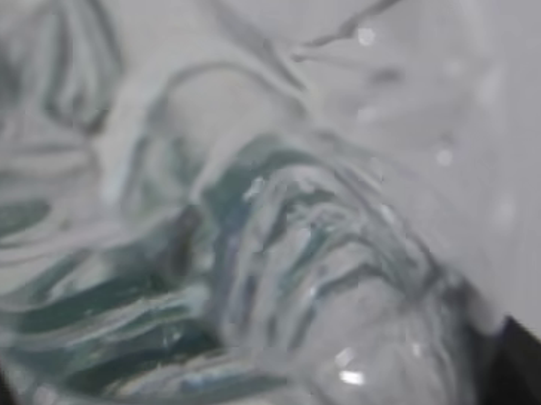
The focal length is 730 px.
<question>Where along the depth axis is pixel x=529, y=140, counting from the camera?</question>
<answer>328 millimetres</answer>
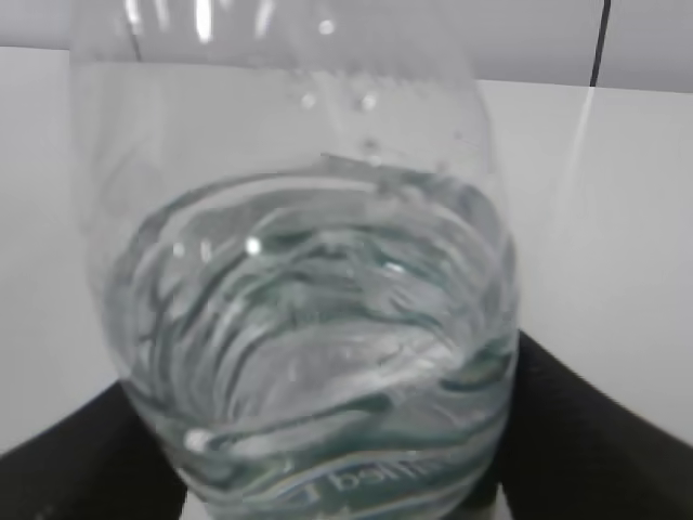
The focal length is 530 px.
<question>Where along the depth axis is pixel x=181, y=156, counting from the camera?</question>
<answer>353 millimetres</answer>
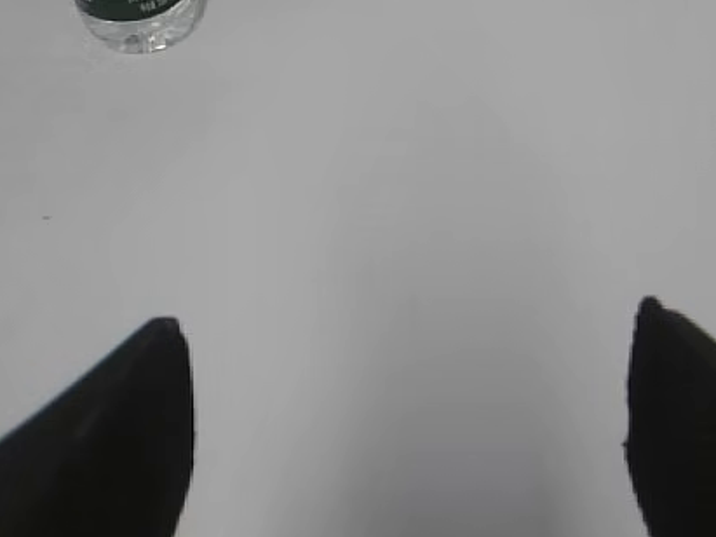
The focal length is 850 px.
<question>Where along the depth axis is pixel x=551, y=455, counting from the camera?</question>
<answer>338 millimetres</answer>
